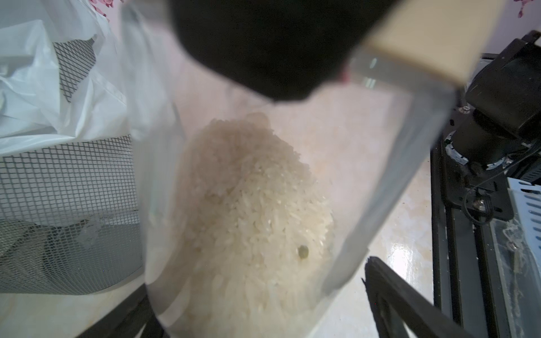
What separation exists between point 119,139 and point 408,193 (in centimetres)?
37.2

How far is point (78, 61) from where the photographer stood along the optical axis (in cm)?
12.1

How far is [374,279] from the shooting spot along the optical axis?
84 millimetres

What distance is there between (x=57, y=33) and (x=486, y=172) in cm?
47.1

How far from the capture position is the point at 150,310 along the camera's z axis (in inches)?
2.81

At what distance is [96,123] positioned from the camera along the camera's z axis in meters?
0.129

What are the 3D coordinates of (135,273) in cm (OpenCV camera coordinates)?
(-18.5, 14.0, 25.3)

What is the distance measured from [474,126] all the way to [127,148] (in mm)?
441

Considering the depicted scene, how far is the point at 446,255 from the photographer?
233 mm

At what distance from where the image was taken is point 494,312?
7.76 inches

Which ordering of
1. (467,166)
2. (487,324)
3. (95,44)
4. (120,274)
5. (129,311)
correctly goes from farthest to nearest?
(467,166) > (120,274) > (487,324) > (95,44) > (129,311)

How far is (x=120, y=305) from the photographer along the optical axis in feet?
0.210

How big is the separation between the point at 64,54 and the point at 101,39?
4.2cm

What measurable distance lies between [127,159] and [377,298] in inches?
9.69

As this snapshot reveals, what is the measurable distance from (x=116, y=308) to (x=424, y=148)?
0.401m

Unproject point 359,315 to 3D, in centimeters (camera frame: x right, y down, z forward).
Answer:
(9.7, 16.0, 20.9)

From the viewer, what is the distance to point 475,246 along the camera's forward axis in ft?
0.768

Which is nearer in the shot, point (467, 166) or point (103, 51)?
point (103, 51)

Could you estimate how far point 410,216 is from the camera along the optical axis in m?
0.263

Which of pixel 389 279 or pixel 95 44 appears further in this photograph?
pixel 95 44

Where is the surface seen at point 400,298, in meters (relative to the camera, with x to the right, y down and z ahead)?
(0.046, 0.046, 0.067)

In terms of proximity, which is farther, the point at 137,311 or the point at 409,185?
the point at 409,185

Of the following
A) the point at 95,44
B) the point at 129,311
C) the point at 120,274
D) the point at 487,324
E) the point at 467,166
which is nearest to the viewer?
the point at 129,311
